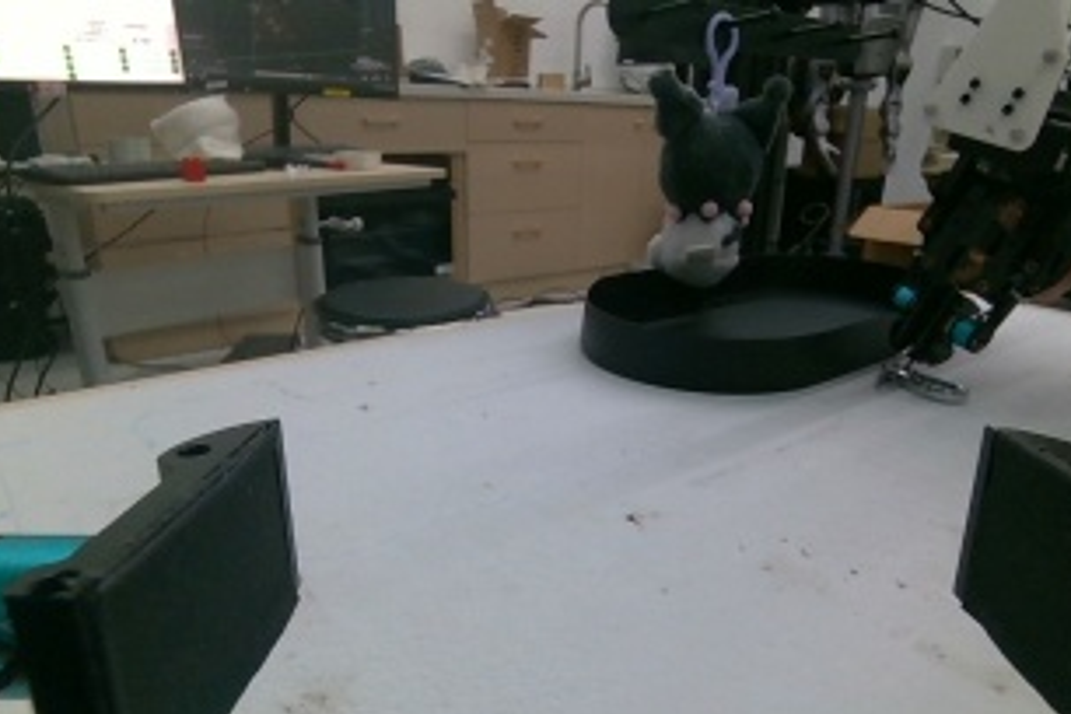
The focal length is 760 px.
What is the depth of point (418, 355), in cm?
44.2
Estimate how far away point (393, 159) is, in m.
2.631
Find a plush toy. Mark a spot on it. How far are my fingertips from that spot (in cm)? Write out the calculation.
Where the fingertips would meet: at (614, 470), depth: about 11.4 cm
Plush toy: at (715, 141), depth: about 45.0 cm
Ahead = object depth - fingertip depth = 45.0 - 11.4 = 33.6 cm
Right of the fingertips: about 8.9 cm
Down from the fingertips: about -17.3 cm
Distance = sqrt(ahead^2 + right^2 + down^2) = sqrt(33.6^2 + 8.9^2 + (-17.3)^2) = 38.8 cm
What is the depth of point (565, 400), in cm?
38.0
